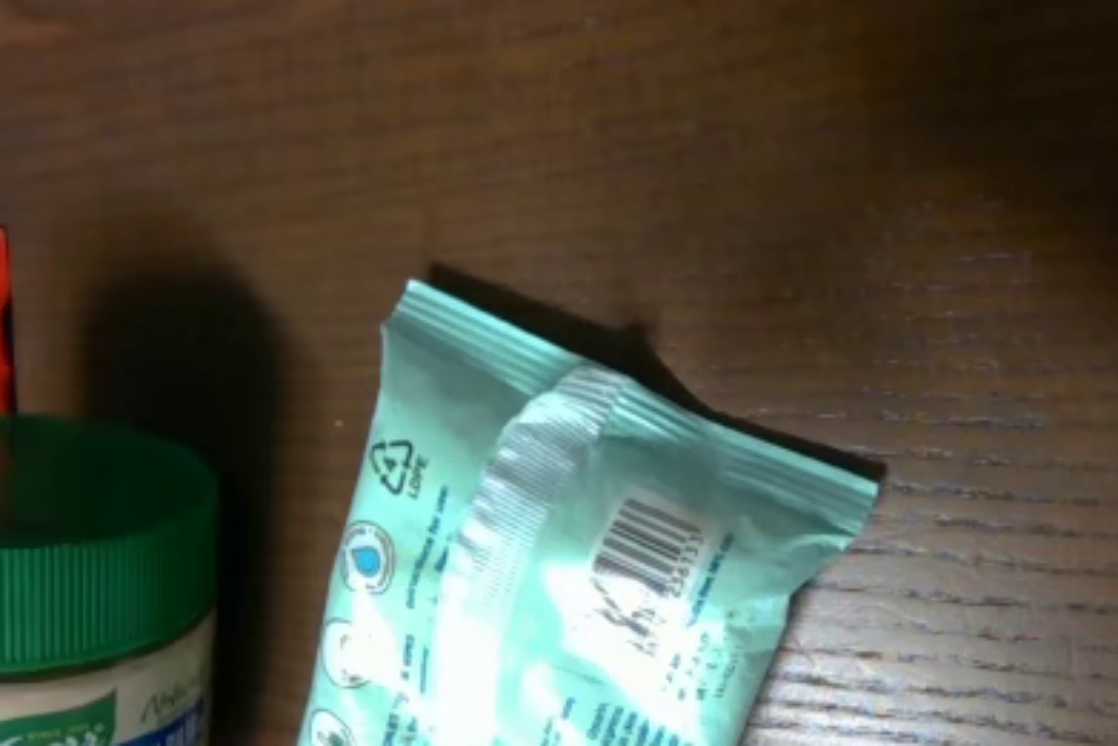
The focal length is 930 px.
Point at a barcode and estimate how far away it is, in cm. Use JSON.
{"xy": [650, 553], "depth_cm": 13.9}
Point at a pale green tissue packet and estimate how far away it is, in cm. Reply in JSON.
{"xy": [584, 541], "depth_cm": 14.1}
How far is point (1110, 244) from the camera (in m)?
0.121
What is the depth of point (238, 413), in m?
0.187
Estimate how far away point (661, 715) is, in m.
0.146
